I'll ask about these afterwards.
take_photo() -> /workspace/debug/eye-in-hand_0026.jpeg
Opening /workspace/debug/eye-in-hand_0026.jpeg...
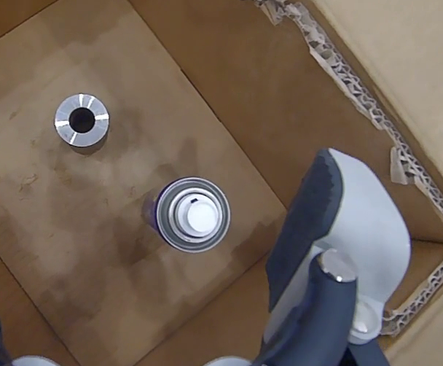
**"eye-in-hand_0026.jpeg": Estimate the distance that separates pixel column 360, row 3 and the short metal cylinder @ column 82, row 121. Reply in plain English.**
roughly 7 in

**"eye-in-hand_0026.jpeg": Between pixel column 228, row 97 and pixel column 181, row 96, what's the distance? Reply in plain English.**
2 in or so.

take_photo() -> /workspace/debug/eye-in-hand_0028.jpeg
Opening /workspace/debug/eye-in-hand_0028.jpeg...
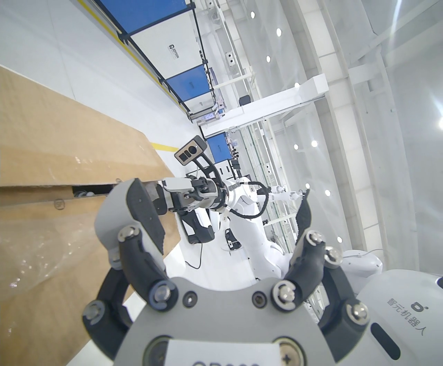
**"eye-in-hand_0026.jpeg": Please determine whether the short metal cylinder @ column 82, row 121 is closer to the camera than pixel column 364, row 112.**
no

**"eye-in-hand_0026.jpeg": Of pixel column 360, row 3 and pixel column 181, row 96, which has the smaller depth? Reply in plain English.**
Pixel column 360, row 3 is closer.

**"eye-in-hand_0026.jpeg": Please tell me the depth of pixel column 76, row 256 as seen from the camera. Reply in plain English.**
11 in from the camera.

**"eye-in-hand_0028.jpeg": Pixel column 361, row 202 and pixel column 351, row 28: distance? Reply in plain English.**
My estimate is 181 in.

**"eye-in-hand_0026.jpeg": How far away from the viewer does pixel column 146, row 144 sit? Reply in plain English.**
Its depth is about 11 in.

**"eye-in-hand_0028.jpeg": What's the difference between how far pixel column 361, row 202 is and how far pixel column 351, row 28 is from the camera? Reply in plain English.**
About 48 in further away.

